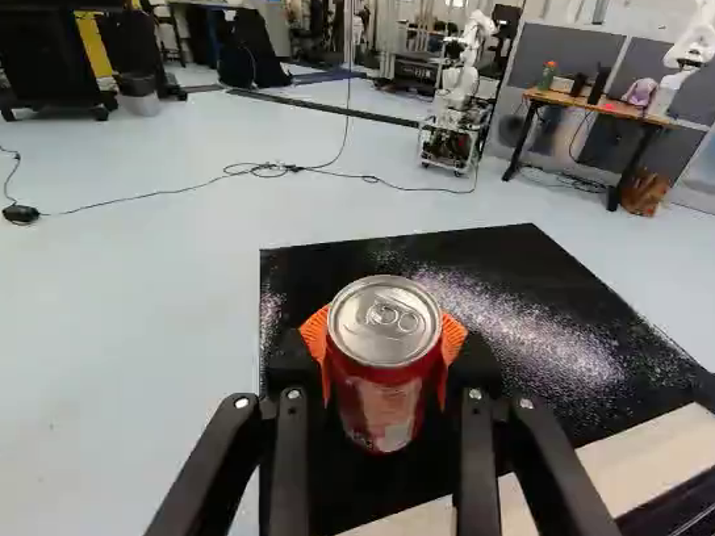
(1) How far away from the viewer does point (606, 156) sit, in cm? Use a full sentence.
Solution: Relative to the camera, point (606, 156) sits at a depth of 268.2 centimetres.
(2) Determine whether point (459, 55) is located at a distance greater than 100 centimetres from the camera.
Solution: Yes
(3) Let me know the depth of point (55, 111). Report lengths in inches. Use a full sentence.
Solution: Relative to the camera, point (55, 111) sits at a depth of 140.2 inches.
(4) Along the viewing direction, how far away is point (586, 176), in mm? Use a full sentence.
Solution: Relative to the camera, point (586, 176) sits at a depth of 2848 millimetres.
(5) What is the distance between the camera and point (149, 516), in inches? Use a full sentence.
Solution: The distance between the lens and point (149, 516) is 33.0 inches.
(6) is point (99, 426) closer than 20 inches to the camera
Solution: No
